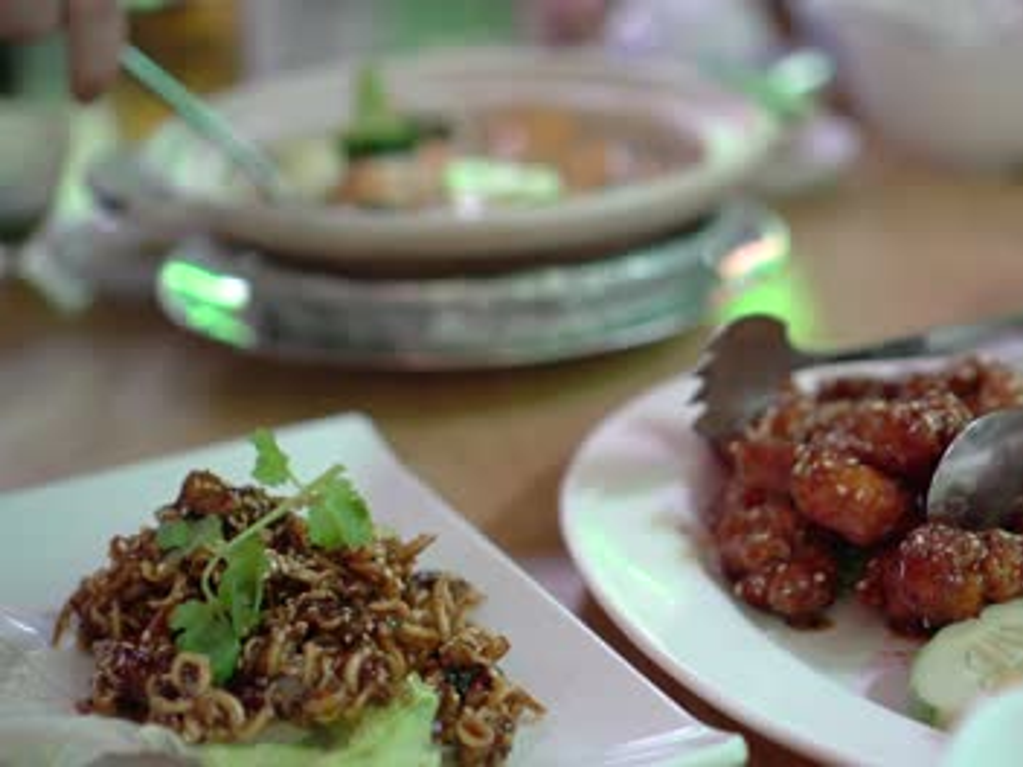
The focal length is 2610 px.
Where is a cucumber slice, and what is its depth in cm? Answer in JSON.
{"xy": [1009, 649], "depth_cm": 72.9}
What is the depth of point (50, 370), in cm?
103.8
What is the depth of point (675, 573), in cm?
78.8
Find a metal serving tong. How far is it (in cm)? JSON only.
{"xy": [771, 350], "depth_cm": 88.0}
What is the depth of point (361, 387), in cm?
100.9
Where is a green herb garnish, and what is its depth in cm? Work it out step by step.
Location: (251, 553)
Edges: (178, 646), (335, 466)
Span in pixels = √((335 − 178)² + (646 − 466)²) = 239 px
Physical span ≈ 6.5 cm
Depth = focal length × physical span / span in pixels = 2610 × 6.5 / 239 = 71.0 cm
